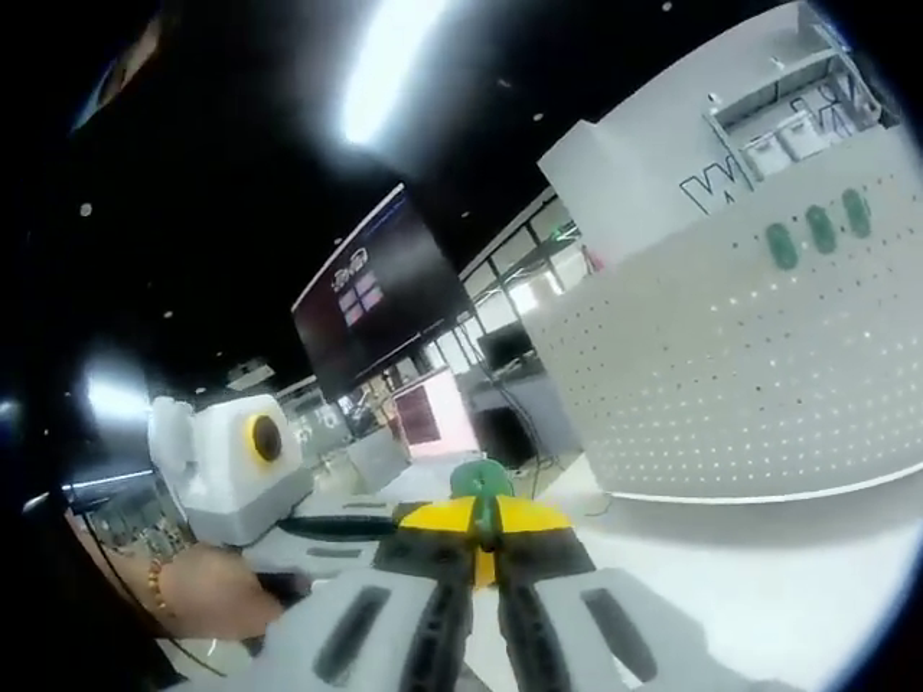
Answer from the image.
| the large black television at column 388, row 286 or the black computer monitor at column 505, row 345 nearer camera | The large black television |
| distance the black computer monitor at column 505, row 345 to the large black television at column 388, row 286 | 253.3 centimeters |
